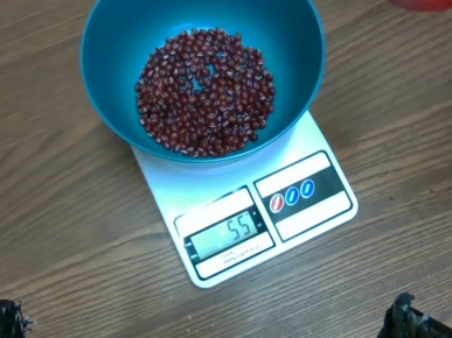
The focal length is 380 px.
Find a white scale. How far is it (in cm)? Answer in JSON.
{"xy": [247, 206], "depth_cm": 31.4}
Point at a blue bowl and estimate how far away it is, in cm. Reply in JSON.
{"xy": [148, 7], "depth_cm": 30.5}
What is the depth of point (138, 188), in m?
0.341
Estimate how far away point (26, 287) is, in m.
0.323
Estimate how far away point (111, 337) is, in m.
0.311
